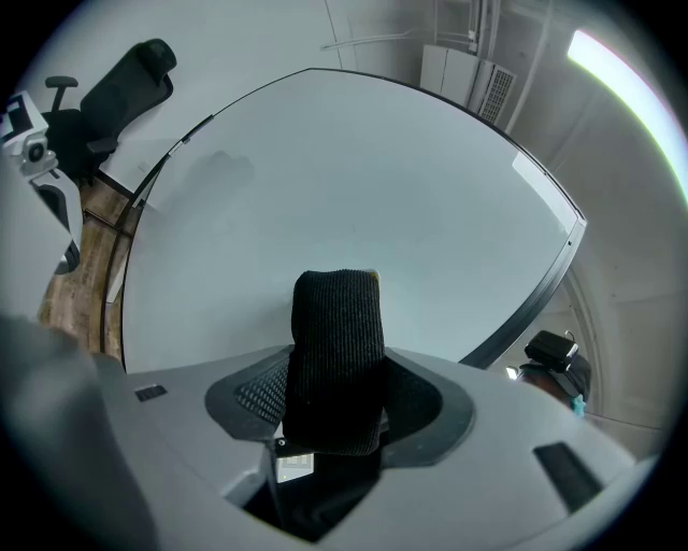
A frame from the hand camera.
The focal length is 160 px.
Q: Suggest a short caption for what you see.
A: Gripper facing a blank white surface
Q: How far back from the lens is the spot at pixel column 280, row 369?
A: 0.082 meters.
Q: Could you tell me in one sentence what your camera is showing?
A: A fisheye view looks past a gripper with a black ribbed covering toward a large, blank white surface, with an office chair at the upper left and a bright strip light at the upper right.
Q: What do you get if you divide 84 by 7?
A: Dividing 84 by 7 gives 12.
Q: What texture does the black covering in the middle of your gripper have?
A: Ribbed, with fine lines
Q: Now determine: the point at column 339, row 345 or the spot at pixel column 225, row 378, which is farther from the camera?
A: The point at column 339, row 345.
